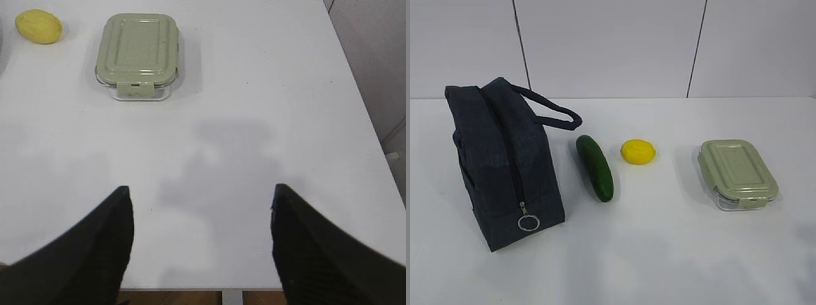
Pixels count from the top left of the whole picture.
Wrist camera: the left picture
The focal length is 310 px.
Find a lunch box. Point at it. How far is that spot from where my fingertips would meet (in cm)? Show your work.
Where the fingertips would meet: pixel (201, 206), depth: about 12.1 cm
Lunch box: pixel (136, 56), depth: about 41.5 cm
Forward = object depth - fingertip depth = 41.5 - 12.1 = 29.4 cm
Right of the fingertips: about -8.9 cm
Down from the fingertips: about -13.8 cm
Distance = sqrt(forward^2 + right^2 + down^2) = sqrt(29.4^2 + (-8.9)^2 + (-13.8)^2) = 33.7 cm
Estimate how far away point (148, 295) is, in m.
0.32
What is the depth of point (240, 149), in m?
0.41
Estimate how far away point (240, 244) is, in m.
0.34
